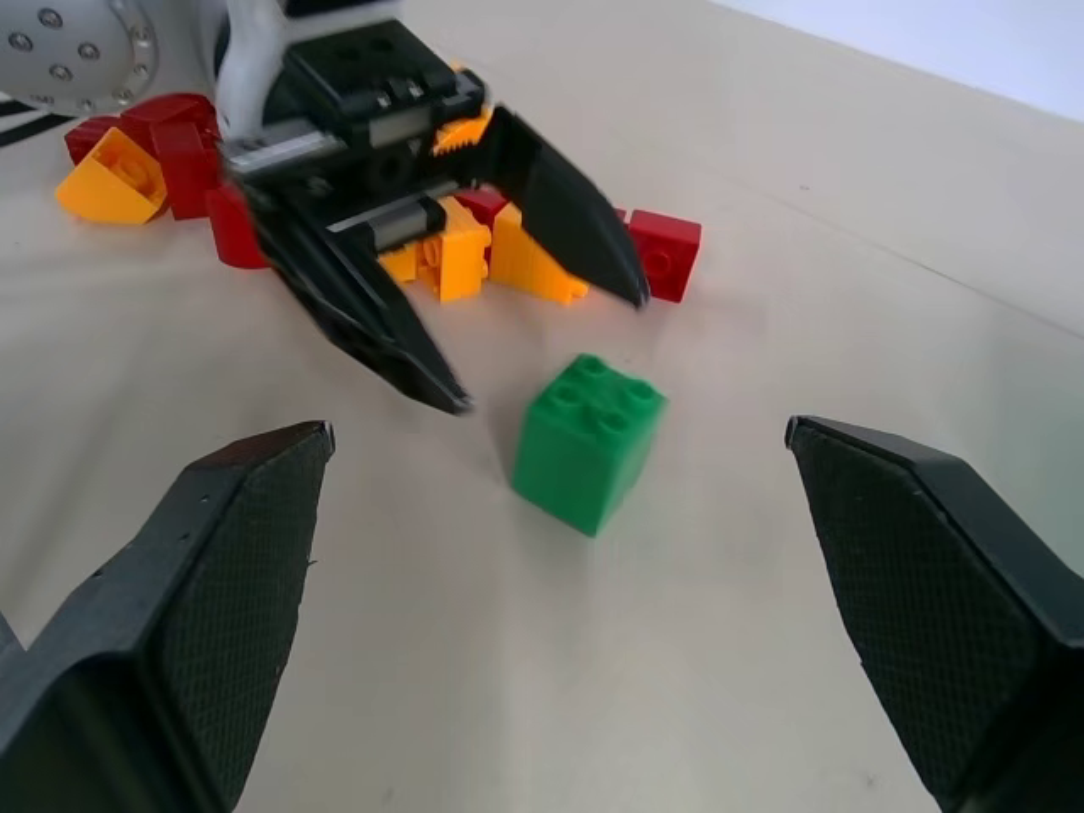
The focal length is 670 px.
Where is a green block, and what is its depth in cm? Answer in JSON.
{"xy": [586, 442], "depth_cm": 18.2}
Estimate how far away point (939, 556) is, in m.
0.068
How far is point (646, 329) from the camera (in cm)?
27.6
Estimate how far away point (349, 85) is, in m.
0.170
